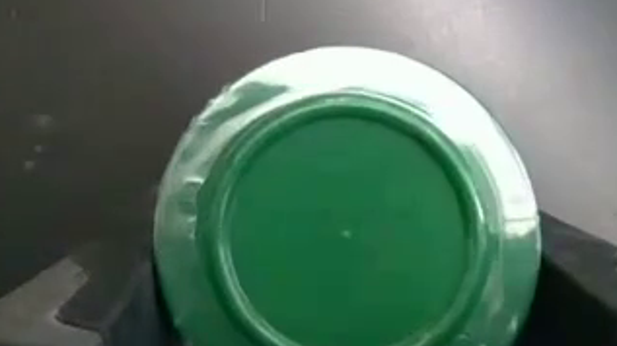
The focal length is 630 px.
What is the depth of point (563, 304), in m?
0.07
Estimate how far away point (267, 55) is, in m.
0.18
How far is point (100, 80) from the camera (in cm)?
18.4
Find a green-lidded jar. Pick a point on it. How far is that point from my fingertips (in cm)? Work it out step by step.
Where the fingertips would meet: at (323, 200), depth ≈ 10.9 cm
Green-lidded jar: at (347, 224), depth ≈ 7.3 cm
Ahead = object depth - fingertip depth = 7.3 - 10.9 = -3.6 cm
Right of the fingertips ≈ -0.1 cm
Down from the fingertips ≈ -0.3 cm
Total distance = sqrt(ahead^2 + right^2 + down^2) = sqrt((-3.6)^2 + (-0.1)^2 + (-0.3)^2) = 3.6 cm
